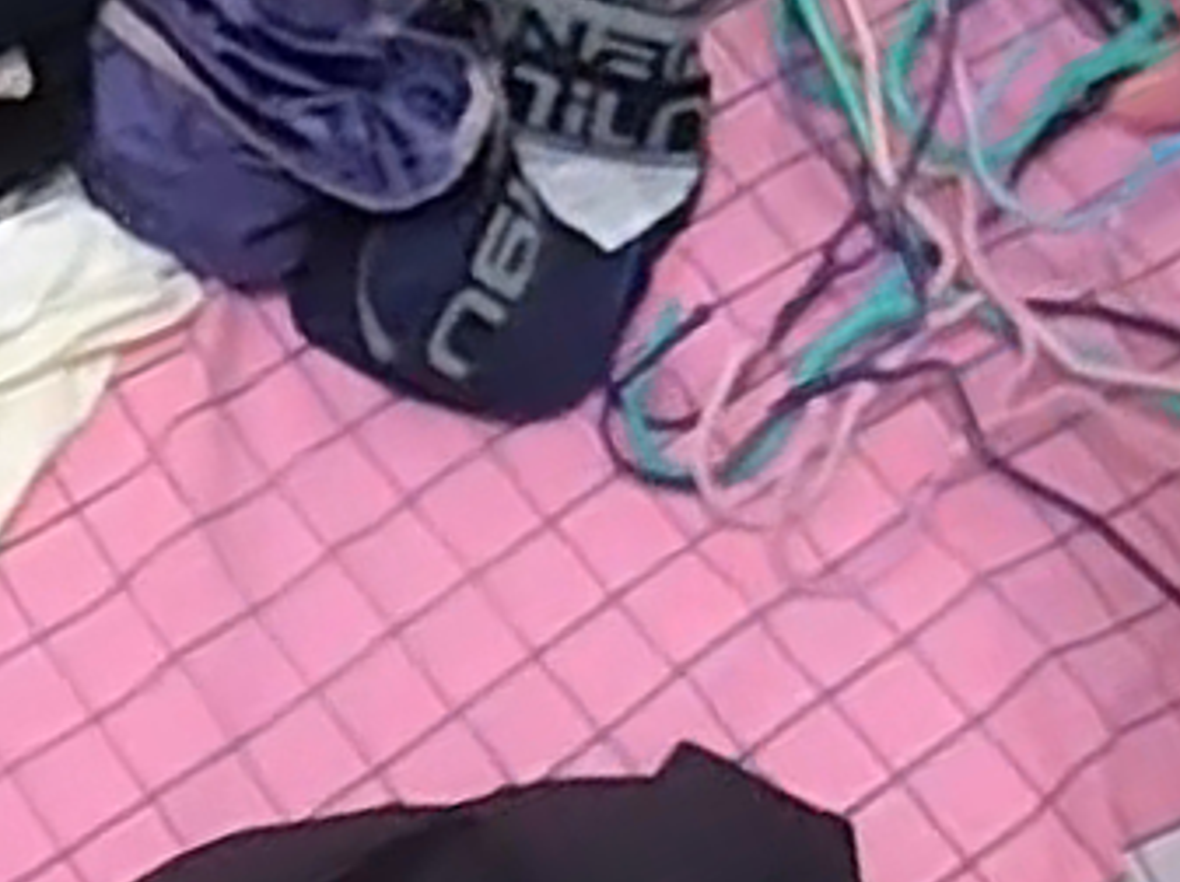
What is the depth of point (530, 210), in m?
0.681
